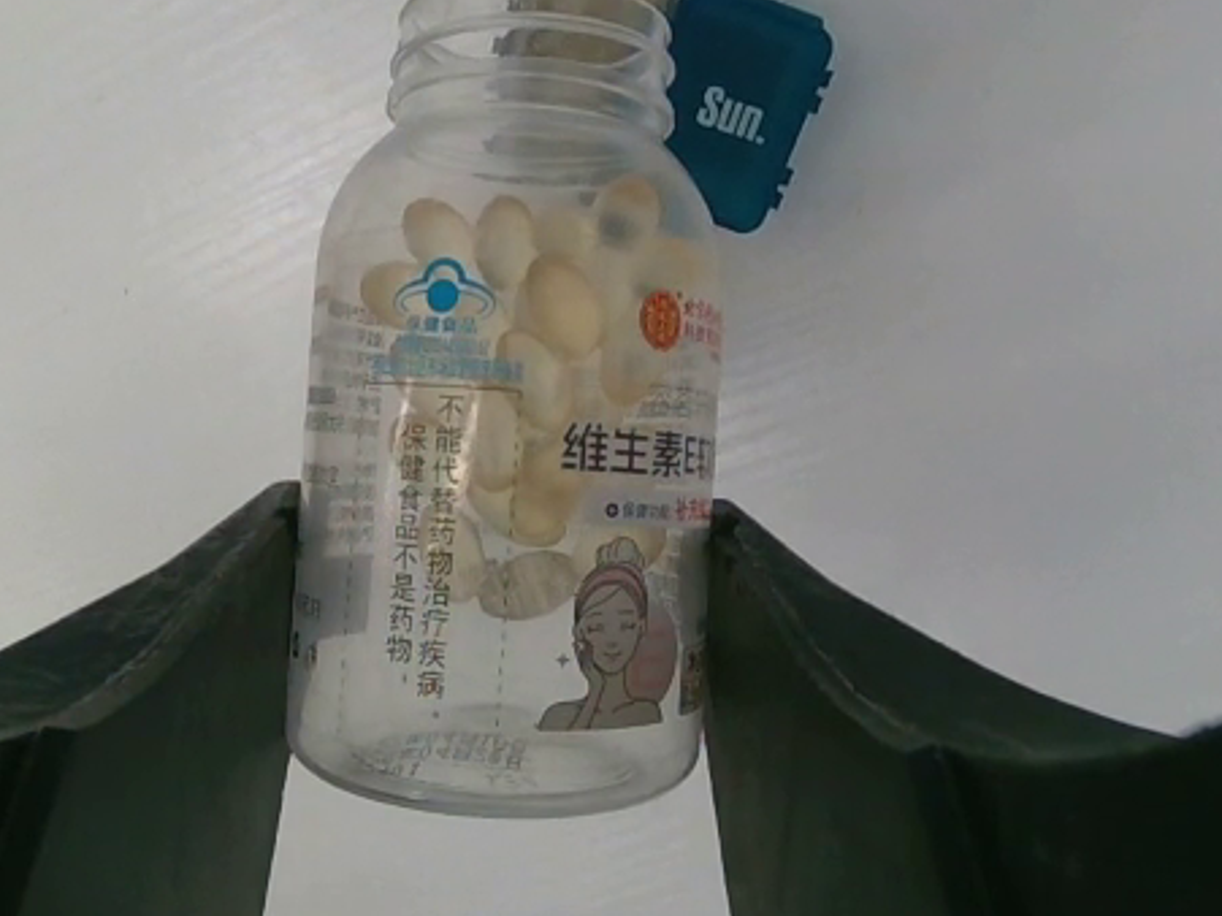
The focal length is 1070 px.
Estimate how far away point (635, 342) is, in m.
0.11
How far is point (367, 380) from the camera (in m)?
0.11
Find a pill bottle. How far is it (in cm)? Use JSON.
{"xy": [499, 605], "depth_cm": 10.6}
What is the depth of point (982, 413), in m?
0.22
